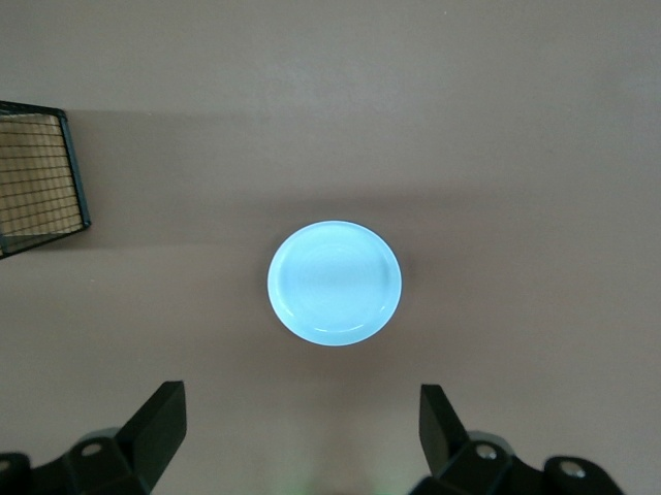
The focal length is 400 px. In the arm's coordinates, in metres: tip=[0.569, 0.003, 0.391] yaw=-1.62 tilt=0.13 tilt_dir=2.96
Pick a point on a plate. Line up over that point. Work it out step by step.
Plate: at (334, 273)
Where the gripper would land: (326, 224)
Offset right in the picture: about 0.009 m
Offset up in the picture: about -0.072 m
Picture right, in the arm's axes = (cos(yaw), sin(yaw)) = (cos(-1.62), sin(-1.62)) = (-0.049, -0.999)
Picture up, in the arm's axes = (-sin(yaw), cos(yaw)) = (0.999, -0.049)
Move = offset right * picture right + offset up * picture up = 0.009 * (-0.049, -0.999) + (-0.072) * (0.999, -0.049) = (-0.072, -0.005) m
New position = tip + move = (0.569, 0.003) + (-0.072, -0.005) = (0.497, -0.002) m
Distance to move = sqrt((-0.072)^2 + (-0.005)^2) = 0.072 m
Already lined up (within 0.02 m)? 0.072 >= 0.02, so no
